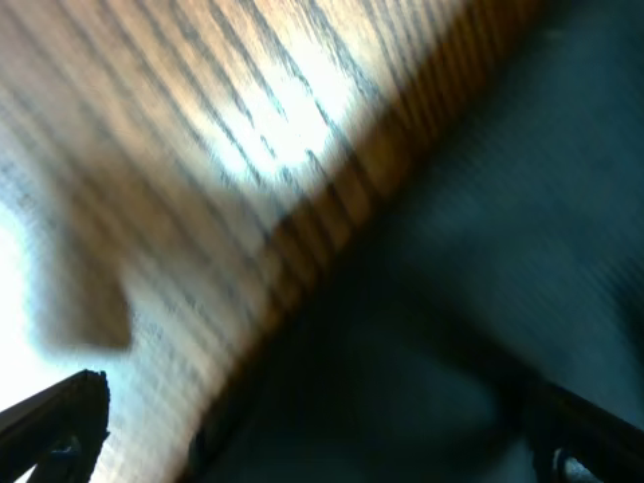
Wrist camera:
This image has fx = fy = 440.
What forward advance puts the fingertips level with the black cloth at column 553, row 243? Answer in mm.
about 23mm

Tell me if the black cloth is further right than the fingers.
yes

In the gripper frame, where vertically is the black cloth compared with the gripper's line of pointing? Answer in mm.
26mm up

